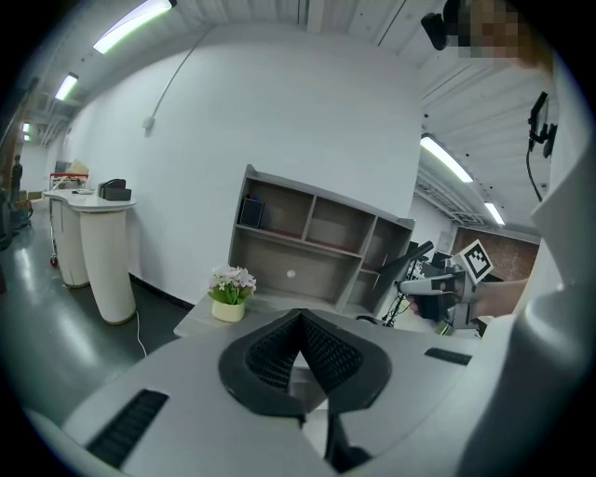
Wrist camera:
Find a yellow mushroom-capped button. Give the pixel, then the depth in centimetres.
This image doesn't seem to have a yellow mushroom-capped button in it.
Can you see the flowers? Answer yes or no.
Yes.
